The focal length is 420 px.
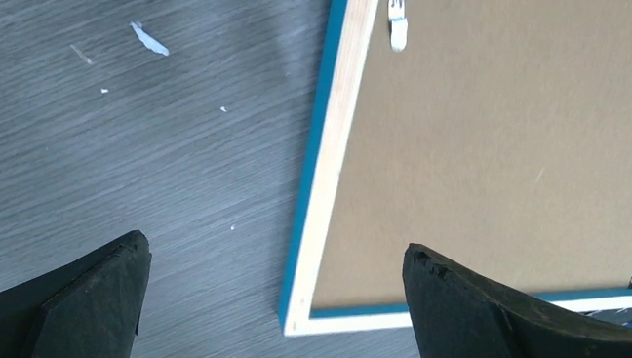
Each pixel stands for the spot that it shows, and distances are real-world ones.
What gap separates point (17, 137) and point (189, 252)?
0.354 ft

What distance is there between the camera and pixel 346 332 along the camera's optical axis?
323mm

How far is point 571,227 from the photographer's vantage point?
1.048 feet

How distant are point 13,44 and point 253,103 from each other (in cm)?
10.7

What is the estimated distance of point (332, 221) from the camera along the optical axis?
25.7cm

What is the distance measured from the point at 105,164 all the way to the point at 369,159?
141 millimetres

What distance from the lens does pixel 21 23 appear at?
0.168 m

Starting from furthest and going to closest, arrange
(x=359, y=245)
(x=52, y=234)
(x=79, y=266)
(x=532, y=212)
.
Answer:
1. (x=532, y=212)
2. (x=359, y=245)
3. (x=52, y=234)
4. (x=79, y=266)

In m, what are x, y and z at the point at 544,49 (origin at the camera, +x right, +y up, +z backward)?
(0.124, 0.071, -0.241)

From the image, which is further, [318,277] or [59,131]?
[318,277]

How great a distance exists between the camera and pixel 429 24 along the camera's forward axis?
0.216 metres

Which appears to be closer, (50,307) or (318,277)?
(50,307)

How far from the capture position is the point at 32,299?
8.2cm

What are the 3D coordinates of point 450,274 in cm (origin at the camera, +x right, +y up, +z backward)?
(3.5, -2.5, -11.2)

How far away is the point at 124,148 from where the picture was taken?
20.6 centimetres

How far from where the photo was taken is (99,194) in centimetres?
21.3

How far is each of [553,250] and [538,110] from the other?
125 mm

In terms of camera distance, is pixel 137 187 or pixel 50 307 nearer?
pixel 50 307

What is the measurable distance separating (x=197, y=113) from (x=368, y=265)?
0.490 ft

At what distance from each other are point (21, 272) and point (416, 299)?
0.215 meters

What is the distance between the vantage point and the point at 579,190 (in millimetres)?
302

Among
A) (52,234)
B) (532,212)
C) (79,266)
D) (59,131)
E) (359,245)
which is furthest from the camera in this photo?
(532,212)

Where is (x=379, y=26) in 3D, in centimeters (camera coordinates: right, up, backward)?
(3.0, 7.3, -20.9)
